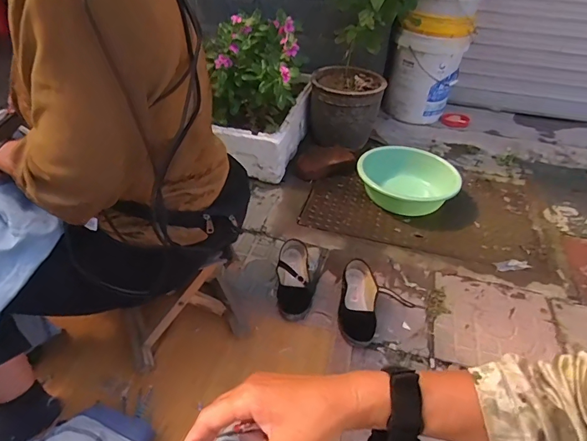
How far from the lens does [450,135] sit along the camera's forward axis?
6.073ft

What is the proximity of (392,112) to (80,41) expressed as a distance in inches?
64.73

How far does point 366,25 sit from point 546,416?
145.8 cm

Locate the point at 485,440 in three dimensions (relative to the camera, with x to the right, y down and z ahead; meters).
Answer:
(0.152, 0.174, 0.340)

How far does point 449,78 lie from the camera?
178.3 cm

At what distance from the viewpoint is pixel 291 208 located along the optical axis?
139.6cm

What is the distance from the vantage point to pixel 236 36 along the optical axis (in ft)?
4.456

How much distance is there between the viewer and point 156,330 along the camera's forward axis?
0.960 meters

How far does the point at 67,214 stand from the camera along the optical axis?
1.828 ft

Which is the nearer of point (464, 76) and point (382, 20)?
point (382, 20)

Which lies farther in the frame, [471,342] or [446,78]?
[446,78]

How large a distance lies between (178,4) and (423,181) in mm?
1192

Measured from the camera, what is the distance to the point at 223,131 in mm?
1447

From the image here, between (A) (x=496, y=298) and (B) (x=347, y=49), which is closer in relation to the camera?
(A) (x=496, y=298)

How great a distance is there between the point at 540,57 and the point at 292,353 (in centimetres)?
184.8

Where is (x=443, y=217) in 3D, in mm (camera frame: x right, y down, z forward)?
(491, -9, 1400)

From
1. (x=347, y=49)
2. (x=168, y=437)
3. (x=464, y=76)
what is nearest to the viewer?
(x=168, y=437)

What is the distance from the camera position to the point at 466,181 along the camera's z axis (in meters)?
1.614

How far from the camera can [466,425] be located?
33.7 cm

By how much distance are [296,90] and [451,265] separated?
986mm

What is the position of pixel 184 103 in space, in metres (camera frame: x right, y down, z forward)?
(-0.154, -0.165, 0.594)

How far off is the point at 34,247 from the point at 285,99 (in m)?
0.906

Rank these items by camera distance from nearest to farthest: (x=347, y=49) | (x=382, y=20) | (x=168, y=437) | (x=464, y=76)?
(x=168, y=437) → (x=382, y=20) → (x=347, y=49) → (x=464, y=76)
